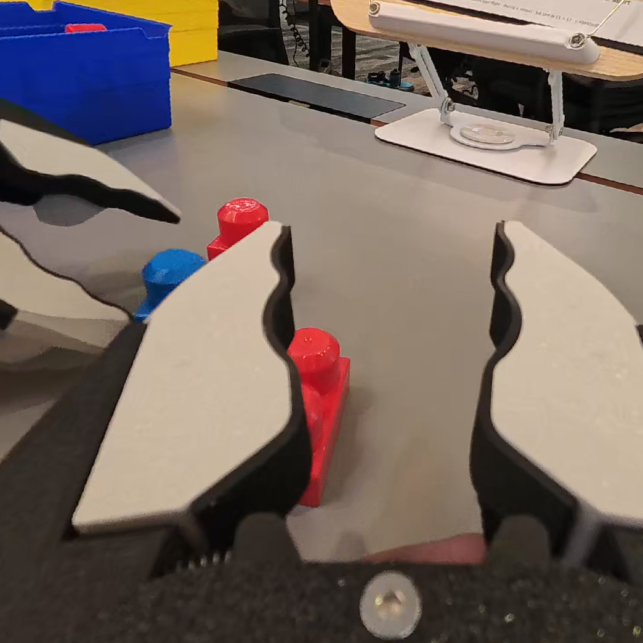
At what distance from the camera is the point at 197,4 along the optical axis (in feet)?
2.46

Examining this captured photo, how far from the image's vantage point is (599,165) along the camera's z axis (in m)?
0.48

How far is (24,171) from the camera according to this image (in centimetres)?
24.6

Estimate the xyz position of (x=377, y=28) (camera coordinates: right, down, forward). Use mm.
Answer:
(56, -286, 446)

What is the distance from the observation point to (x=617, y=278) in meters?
0.32

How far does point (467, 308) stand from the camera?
0.959 ft

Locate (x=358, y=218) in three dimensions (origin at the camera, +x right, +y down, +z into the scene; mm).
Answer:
(32, -84, 386)

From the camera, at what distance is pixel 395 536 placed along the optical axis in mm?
191

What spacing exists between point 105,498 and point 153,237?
0.32 meters

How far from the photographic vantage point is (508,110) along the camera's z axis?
1.67 metres

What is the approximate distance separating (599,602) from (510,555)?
10 millimetres

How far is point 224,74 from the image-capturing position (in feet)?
2.49

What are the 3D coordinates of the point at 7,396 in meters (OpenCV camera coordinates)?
(-0.135, 0.030, 0.252)

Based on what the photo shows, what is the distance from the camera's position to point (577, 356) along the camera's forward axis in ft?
0.26
